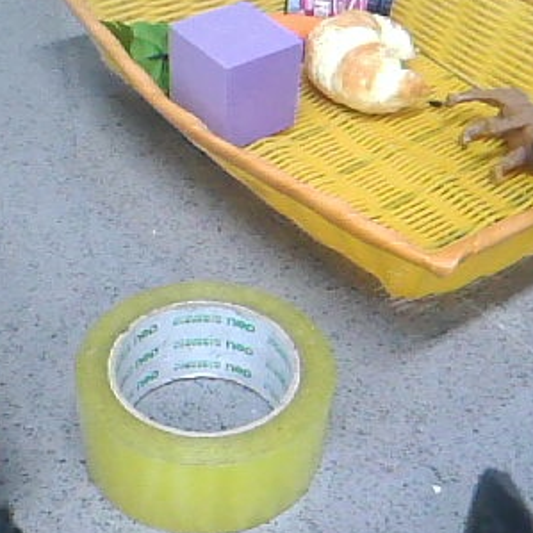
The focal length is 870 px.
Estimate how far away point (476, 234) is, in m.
0.40
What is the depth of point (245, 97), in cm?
53.5
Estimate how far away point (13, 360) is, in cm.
43.3
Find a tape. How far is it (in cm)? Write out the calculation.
Location: (180, 478)
Opposite edges: (79, 407), (328, 407)
Apparent span = 328 − 79 = 249 px
True span ≈ 10.1 cm
Depth = focal length × true span / apparent span = 870 × 10.1 / 249 = 35.3 cm
